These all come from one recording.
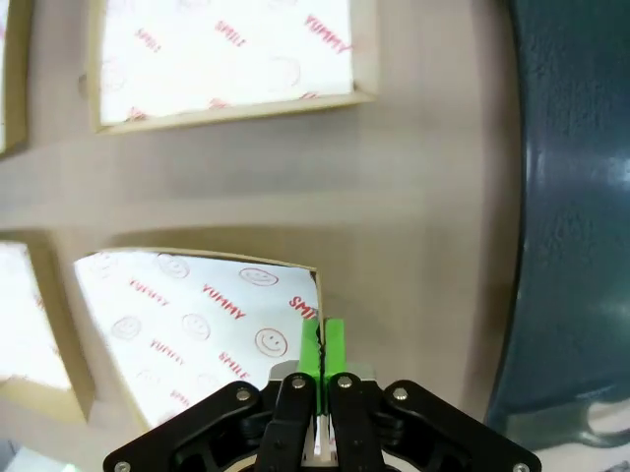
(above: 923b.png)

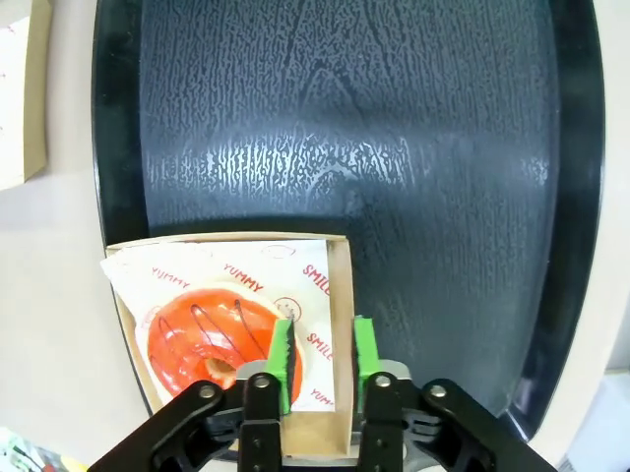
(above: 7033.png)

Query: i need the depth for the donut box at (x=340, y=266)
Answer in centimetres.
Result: 17.6 centimetres.
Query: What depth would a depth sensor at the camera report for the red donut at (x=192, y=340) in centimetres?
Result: 17.4 centimetres.
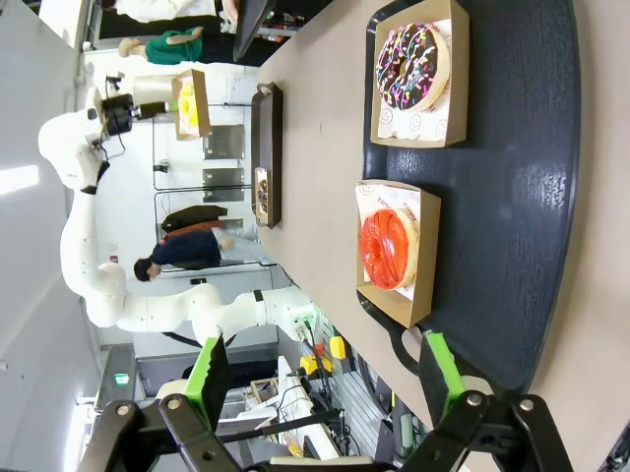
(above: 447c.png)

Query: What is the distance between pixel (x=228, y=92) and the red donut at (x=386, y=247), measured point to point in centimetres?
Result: 391.6 centimetres.
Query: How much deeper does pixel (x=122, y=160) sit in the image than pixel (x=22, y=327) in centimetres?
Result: 149.7 centimetres.
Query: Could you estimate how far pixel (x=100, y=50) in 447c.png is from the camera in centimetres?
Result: 307.6 centimetres.
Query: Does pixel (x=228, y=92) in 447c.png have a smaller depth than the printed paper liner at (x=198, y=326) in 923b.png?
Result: No.
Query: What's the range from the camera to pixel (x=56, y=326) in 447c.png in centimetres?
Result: 267.3 centimetres.
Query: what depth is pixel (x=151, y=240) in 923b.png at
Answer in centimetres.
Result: 18.7 centimetres.
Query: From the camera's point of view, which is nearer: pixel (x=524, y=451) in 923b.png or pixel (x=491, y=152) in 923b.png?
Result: Pixel (x=524, y=451) in 923b.png.
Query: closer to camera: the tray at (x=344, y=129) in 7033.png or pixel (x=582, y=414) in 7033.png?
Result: The tray at (x=344, y=129) in 7033.png.
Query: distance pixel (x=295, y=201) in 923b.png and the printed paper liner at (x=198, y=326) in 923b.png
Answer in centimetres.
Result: 7.8 centimetres.
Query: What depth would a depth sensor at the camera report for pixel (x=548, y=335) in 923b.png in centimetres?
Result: 18.0 centimetres.
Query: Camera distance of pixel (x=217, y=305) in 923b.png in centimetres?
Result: 16.0 centimetres.
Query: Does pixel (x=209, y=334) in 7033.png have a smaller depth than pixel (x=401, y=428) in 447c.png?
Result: Yes.
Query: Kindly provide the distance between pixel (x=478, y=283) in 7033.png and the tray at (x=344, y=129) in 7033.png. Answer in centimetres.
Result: 12.0 centimetres.
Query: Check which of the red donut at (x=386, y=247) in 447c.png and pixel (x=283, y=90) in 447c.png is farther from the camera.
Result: Pixel (x=283, y=90) in 447c.png.
